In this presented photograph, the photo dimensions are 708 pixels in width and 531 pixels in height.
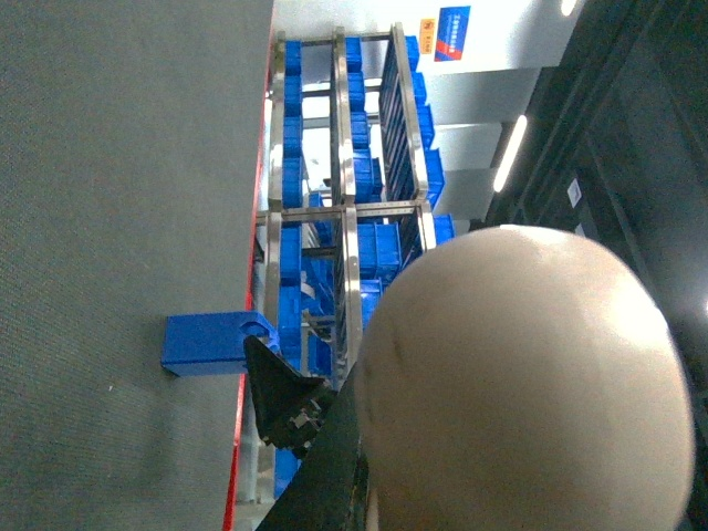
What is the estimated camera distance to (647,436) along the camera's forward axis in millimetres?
60

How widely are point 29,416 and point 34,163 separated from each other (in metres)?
0.147

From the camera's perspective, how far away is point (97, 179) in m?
0.317

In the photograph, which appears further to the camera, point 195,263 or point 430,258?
point 195,263

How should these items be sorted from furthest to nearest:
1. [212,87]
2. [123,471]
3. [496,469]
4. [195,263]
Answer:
[212,87] → [195,263] → [123,471] → [496,469]

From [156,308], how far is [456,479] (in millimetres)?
400

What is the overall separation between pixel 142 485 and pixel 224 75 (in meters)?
0.561

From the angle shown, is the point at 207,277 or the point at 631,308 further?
the point at 207,277

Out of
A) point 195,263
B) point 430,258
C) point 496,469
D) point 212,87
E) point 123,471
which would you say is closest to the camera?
point 496,469

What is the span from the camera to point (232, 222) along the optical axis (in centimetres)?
67.6

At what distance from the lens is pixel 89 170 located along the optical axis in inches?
12.07

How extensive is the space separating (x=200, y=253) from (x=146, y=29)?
0.240 meters

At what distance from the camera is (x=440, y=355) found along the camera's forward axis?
0.066 meters

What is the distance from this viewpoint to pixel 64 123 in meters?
0.283

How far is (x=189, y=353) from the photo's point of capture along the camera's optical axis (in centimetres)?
39.6

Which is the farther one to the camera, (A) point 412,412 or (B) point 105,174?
(B) point 105,174

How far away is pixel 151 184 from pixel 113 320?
0.137 meters

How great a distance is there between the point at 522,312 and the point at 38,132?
0.304 meters

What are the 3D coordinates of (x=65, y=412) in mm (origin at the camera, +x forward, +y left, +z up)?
(275, 191, -90)

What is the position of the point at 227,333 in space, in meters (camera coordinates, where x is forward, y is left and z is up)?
(0.401, 0.126, -0.057)

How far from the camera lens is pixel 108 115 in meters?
0.335

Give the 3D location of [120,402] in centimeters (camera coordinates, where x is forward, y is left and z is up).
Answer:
(33.9, 19.2, -10.3)

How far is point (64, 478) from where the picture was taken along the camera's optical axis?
0.273 metres
